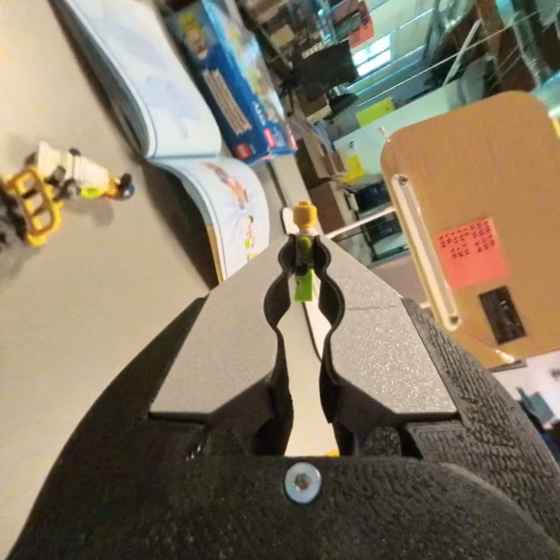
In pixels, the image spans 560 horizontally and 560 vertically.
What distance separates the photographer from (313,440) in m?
0.31

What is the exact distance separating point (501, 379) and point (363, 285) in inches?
197.56

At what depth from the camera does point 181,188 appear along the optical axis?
0.25 m

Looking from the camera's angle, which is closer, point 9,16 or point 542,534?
point 542,534

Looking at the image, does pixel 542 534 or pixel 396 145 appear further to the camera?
pixel 396 145

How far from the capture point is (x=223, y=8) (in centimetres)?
49.8

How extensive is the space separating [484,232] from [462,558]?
0.44 m

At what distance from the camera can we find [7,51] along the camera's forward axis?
16.1 centimetres

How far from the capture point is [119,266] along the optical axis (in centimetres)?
18.0

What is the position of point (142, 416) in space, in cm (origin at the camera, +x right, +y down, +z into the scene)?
(-2.8, 2.8, 6.8)

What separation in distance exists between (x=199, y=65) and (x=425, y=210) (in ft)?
1.05

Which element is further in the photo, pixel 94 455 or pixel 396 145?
pixel 396 145

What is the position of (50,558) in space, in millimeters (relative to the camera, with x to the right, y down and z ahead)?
(-33, 40, 50)

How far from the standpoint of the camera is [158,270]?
203mm

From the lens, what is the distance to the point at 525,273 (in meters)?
0.38

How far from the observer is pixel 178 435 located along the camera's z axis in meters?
0.06

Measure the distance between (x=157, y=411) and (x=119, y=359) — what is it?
0.11 metres

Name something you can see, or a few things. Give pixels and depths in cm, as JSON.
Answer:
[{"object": "open booklet", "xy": [160, 85], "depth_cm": 23.6}]
